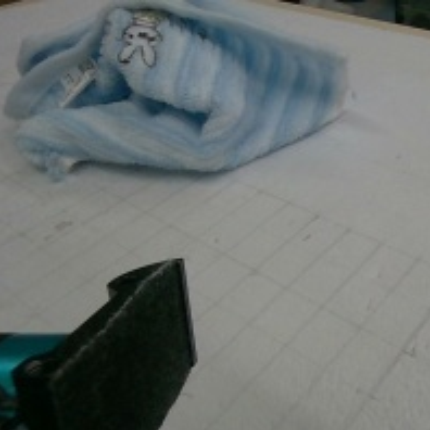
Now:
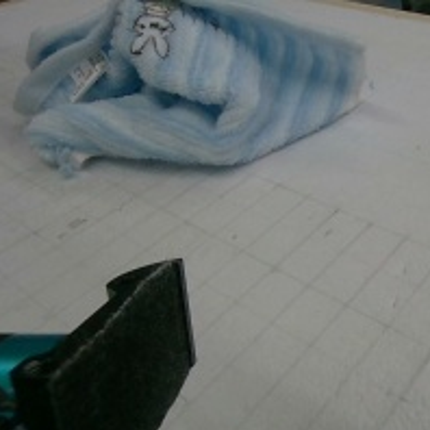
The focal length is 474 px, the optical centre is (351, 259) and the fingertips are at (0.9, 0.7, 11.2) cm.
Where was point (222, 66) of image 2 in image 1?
[208, 76]
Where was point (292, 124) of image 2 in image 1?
[276, 133]
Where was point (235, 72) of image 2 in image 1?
[221, 81]
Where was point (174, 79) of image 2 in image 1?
[161, 87]
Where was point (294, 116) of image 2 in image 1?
[278, 124]
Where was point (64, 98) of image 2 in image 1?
[53, 104]
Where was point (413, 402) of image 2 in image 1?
[381, 400]
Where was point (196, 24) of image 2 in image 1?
[184, 35]
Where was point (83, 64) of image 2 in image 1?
[73, 71]
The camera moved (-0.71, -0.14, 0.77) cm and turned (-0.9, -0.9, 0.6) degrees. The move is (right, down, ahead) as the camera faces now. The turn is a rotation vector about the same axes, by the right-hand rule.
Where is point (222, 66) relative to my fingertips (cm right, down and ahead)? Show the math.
Match in image 1: (208, 76)
Lens distortion: small
Without the rotation = (208, 76) rotated by (0.9, 0.9, -0.6) degrees = (213, 70)
Disparity in x = 213 - 222 = -9 px, too small to triangulate
Depth by eye ≈ 24.5 cm
Right of the camera = (x - centre x) * depth / focal length = (222 - 351) * 24.5 / 474 = -6.7 cm
Down from the camera = (y - centre y) * depth / focal length = (66 - 259) * 24.5 / 474 = -10.0 cm
Offset = (right, down, depth) - fingertips = (-6.7, -10.0, 24.5) - (0.9, 0.7, 11.2) = (-7.6, -10.7, 13.3) cm
Between the fingers? no
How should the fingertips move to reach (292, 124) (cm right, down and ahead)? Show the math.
Match in image 1: (276, 133)
Lens distortion: small
Without the rotation = (276, 133) rotated by (0.9, 0.9, -0.6) degrees = (282, 126)
Disparity in x = 282 - 292 = -10 px
Pixels from centre = 282 - 351 = -69 px
Depth = (focal length * move right - pixels from centre * move ahead) / disparity = (474 * (-0.71) - (-69) * 0.77) / (-10) = (-336.54 - (-53.13)) / (-10) = -283.41 / (-10) = 28.3 cm
Right of the camera = (x - centre x) * depth / focal length = (292 - 351) * 28.3 / 474 = -3.5 cm
Down from the camera = (y - centre y) * depth / focal length = (124 - 259) * 28.3 / 474 = -8.1 cm
Offset = (right, down, depth) - fingertips = (-3.5, -8.1, 28.3) - (0.9, 0.7, 11.2) = (-4.4, -8.8, 17.1) cm
Between the fingers? no
